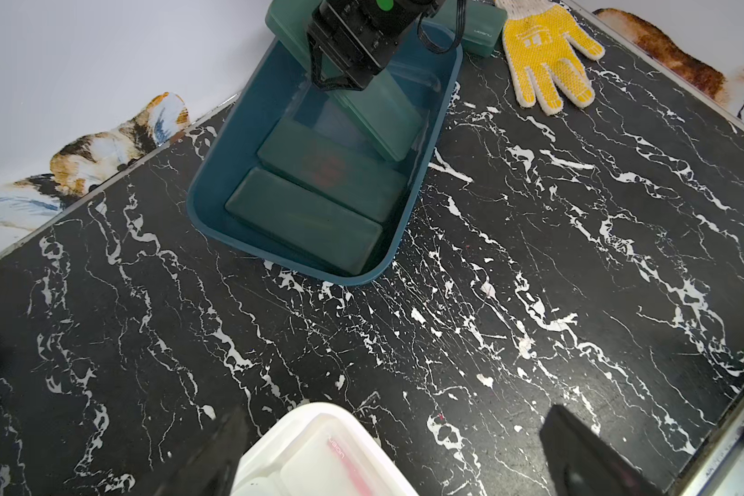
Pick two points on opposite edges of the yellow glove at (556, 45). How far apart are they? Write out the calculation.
Real span ≈ 13.5 cm
Edges: (507, 58), (590, 37)
Span in the image = √((590 - 507)² + (58 - 37)²) = 86 px
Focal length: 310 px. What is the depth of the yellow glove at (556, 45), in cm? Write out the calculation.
Distance = focal length · real span / span in the image = 310 · 13.5 / 86 = 48.7 cm
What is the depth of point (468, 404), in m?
0.34
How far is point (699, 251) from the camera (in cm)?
38.1
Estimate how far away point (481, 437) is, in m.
0.33
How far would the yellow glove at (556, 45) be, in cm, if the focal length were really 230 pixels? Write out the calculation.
Distance = focal length · real span / span in the image = 230 · 13.5 / 86 = 36.1 cm
